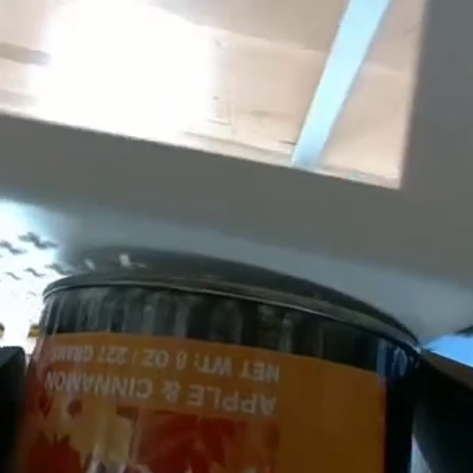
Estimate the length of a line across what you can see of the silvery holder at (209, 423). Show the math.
Actual size ≈ 6.4 cm
Edges: (25, 402), (409, 434)
Size in the image = √((409 − 25)² + (434 − 402)²) = 385 px
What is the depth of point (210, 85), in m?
0.273
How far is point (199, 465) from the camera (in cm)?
6.8
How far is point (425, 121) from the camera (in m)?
0.079
